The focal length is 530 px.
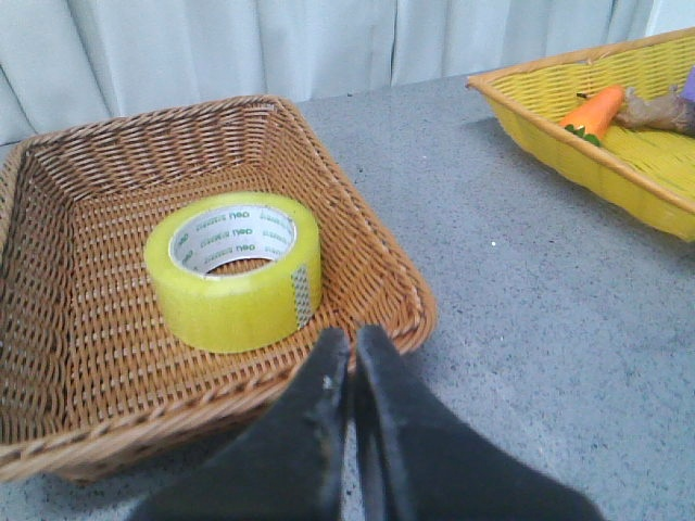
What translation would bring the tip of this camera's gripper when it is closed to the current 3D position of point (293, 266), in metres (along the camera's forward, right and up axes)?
(0.203, -0.032, 0.016)

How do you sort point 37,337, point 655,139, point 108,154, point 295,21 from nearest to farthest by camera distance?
point 37,337
point 108,154
point 655,139
point 295,21

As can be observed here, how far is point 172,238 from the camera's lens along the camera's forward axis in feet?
1.14

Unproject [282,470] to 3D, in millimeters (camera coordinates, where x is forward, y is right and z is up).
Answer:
(60, -7, -26)

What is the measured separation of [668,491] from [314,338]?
0.681ft

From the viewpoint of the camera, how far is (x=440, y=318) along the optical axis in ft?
1.23

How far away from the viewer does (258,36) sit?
0.62 m

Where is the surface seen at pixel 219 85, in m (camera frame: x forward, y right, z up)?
(0.634, -0.151, 0.181)

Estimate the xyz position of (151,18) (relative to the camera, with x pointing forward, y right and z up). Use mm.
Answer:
(563, -205, 229)

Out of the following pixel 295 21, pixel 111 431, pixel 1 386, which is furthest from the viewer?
pixel 295 21

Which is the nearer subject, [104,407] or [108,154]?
[104,407]

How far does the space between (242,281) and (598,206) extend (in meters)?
0.33

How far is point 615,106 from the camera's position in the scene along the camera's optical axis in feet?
1.79

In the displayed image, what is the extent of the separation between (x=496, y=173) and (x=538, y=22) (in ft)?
1.06

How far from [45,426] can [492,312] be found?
282 millimetres

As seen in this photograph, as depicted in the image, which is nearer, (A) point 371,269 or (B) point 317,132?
(A) point 371,269

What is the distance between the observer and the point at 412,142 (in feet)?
1.91

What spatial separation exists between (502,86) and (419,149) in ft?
0.34

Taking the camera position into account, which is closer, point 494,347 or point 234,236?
point 494,347

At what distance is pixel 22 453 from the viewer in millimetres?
223

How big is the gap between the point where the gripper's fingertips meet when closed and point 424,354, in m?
0.24

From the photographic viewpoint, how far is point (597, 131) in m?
0.51

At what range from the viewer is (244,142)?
517 millimetres

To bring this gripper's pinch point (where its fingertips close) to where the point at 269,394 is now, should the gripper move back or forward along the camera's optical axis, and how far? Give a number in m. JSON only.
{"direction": "forward", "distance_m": 0.131}

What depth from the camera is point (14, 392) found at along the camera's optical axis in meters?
0.28

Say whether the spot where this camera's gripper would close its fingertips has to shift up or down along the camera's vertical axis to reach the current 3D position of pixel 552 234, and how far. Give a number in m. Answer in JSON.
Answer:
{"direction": "up", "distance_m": 0.036}

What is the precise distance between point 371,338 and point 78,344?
302mm
